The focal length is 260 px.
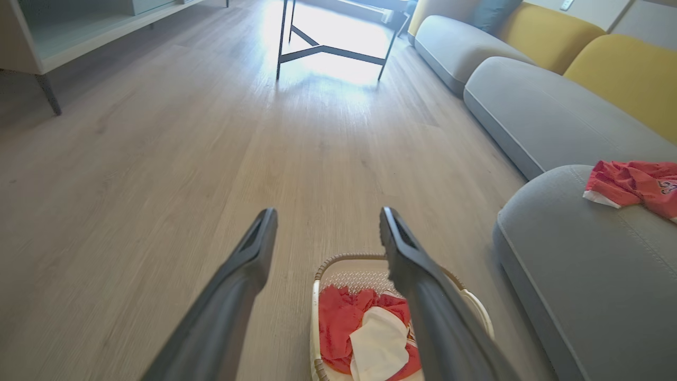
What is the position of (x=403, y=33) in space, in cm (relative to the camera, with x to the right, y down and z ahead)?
(74.7, -163.9, 283.6)

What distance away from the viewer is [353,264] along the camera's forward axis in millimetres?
494

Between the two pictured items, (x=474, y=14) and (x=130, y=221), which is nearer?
(x=130, y=221)

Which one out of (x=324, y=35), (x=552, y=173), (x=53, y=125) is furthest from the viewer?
(x=324, y=35)

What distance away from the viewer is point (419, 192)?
3.020 feet

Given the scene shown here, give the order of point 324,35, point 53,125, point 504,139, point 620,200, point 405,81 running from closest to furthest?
point 620,200 < point 53,125 < point 504,139 < point 405,81 < point 324,35

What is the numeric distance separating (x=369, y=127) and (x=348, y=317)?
0.868 m

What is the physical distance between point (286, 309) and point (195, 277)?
0.670ft

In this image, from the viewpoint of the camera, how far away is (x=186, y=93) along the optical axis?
41.17 inches

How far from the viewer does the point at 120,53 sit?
117.3 centimetres

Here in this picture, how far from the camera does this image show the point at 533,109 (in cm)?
111.3

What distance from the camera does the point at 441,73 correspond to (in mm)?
1909

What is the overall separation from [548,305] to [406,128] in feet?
2.943

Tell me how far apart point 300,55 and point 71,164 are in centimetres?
108.8

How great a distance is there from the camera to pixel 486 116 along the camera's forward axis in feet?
4.590

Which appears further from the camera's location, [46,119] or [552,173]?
[46,119]

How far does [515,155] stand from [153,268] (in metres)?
1.415

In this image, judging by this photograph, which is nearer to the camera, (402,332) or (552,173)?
(402,332)

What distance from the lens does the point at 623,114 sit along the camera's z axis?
1.053 metres

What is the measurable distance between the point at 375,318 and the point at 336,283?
9.7 cm

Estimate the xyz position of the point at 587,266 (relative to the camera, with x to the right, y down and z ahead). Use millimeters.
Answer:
(487, 164, 479)

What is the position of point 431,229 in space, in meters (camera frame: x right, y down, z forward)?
(0.296, 0.149, 0.799)

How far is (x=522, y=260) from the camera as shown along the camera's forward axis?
0.615 m
